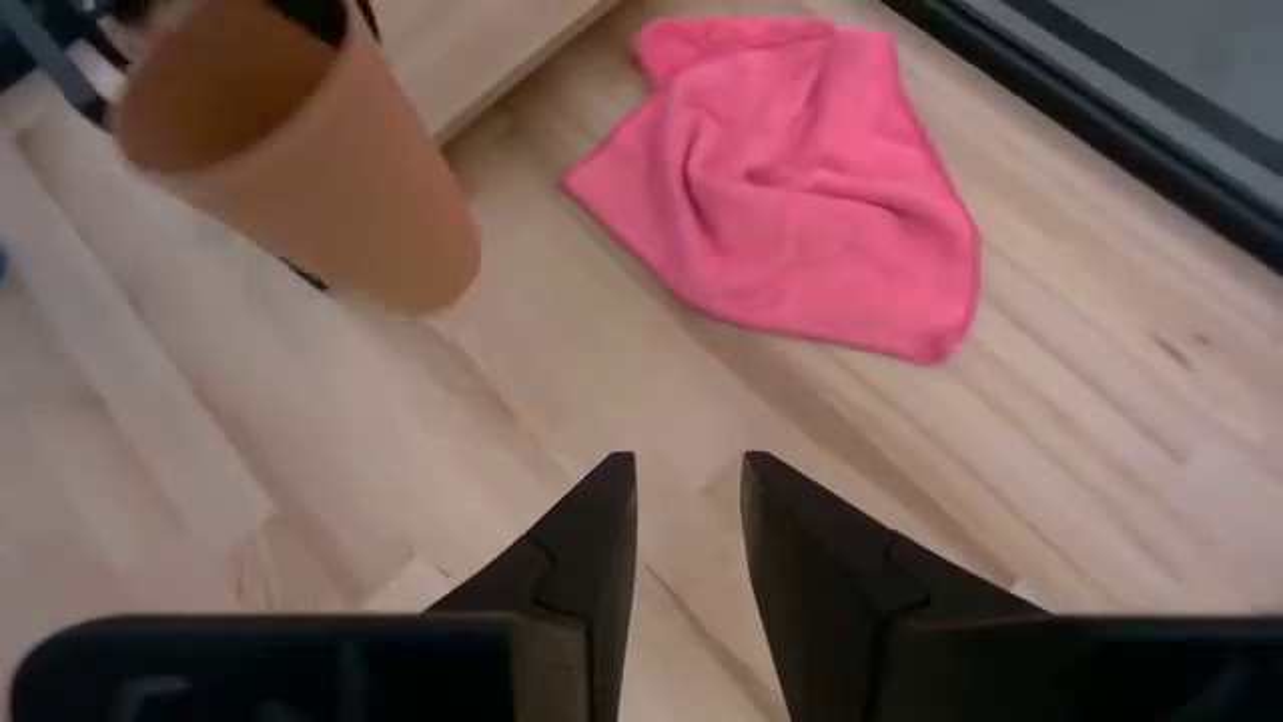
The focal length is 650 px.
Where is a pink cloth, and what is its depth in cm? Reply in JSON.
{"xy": [768, 187], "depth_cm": 39.7}
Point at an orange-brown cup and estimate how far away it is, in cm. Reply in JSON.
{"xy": [295, 139], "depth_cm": 18.3}
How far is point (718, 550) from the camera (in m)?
0.362
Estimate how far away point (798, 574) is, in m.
0.079
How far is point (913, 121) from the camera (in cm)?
42.7
